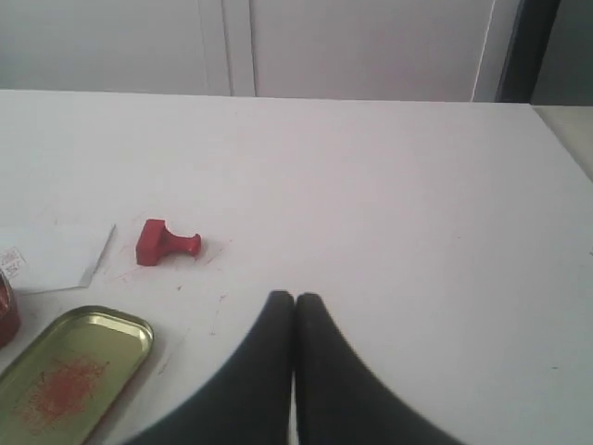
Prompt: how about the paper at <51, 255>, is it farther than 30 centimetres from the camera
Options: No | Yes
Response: Yes

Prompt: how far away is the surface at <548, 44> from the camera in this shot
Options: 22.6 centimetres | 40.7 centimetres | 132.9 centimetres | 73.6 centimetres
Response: 73.6 centimetres

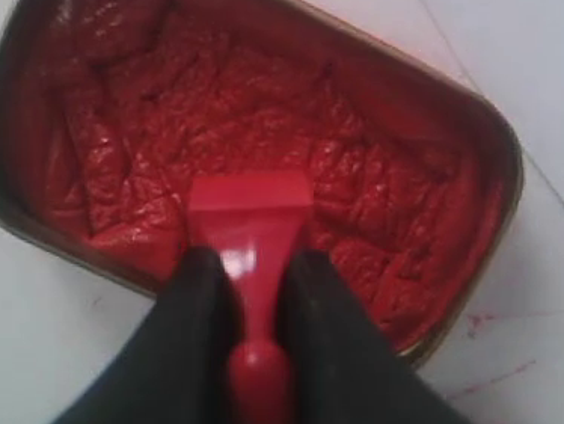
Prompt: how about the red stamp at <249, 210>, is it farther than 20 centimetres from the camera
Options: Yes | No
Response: No

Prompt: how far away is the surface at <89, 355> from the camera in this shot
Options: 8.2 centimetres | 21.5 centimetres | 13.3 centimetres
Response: 21.5 centimetres

